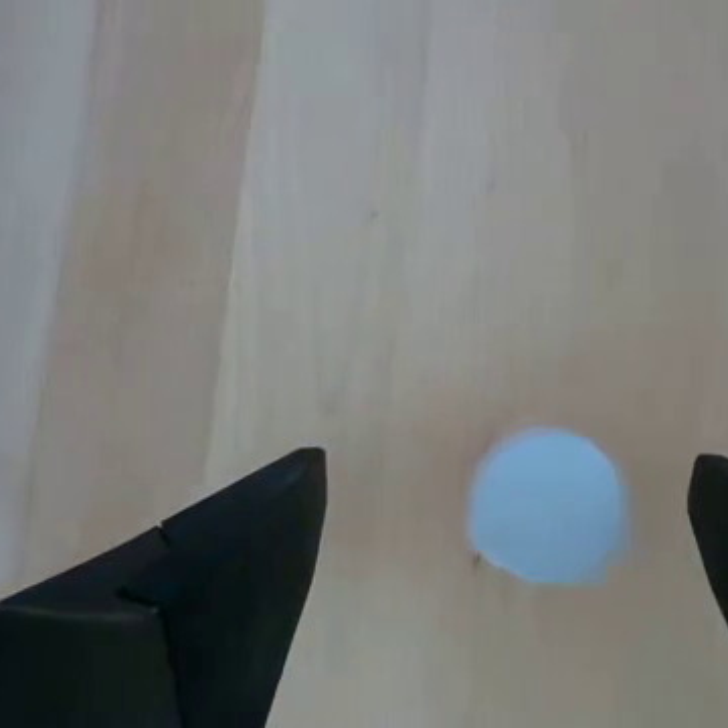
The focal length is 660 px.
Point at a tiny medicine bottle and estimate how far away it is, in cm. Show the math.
Pixel: (547, 506)
Endpoints: (549, 427), (549, 583)
Size in pixels = 583 − 427 = 156 px
Physical size ≈ 2.6 cm
Distance = focal length × physical size ÷ size in pixels = 660 × 2.6 ÷ 156 = 11.0 cm
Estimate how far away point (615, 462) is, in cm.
17.2
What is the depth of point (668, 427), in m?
0.17
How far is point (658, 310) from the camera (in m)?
0.17
